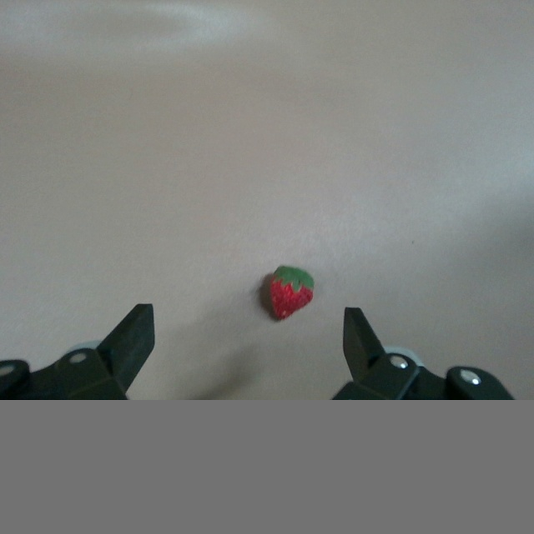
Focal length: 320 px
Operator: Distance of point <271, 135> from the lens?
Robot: About 288 millimetres.
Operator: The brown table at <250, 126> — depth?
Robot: About 285 millimetres.
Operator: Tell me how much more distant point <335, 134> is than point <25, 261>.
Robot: About 102 millimetres.
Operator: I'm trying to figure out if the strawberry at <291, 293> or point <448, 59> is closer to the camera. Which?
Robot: The strawberry at <291, 293>.
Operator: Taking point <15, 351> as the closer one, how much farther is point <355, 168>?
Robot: About 111 millimetres.
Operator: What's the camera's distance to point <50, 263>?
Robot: About 208 millimetres.
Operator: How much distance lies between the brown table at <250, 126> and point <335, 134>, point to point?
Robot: About 82 millimetres.
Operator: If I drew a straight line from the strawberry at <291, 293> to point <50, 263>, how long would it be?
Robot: About 158 millimetres.
